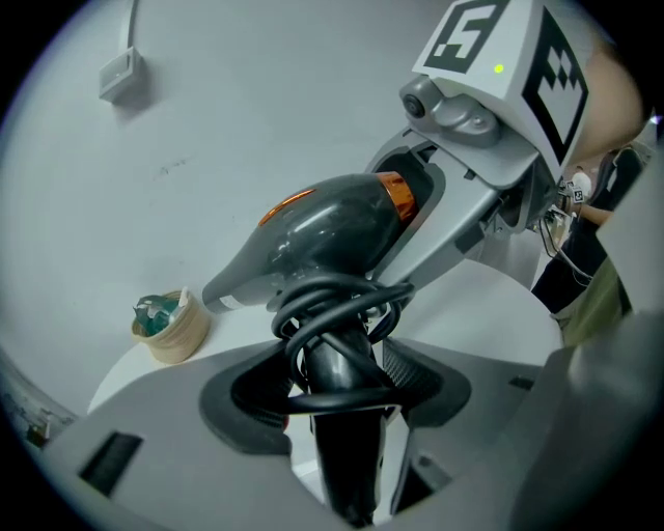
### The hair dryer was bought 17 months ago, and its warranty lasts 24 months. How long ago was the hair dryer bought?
The hair dryer was bought 17 months ago.

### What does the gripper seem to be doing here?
It seems to be gripping a hair dryer by its handle, over a white table.

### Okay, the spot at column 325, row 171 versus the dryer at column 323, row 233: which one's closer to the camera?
The dryer at column 323, row 233

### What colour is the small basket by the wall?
Beige

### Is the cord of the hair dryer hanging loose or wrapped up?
Wrapped up in coils

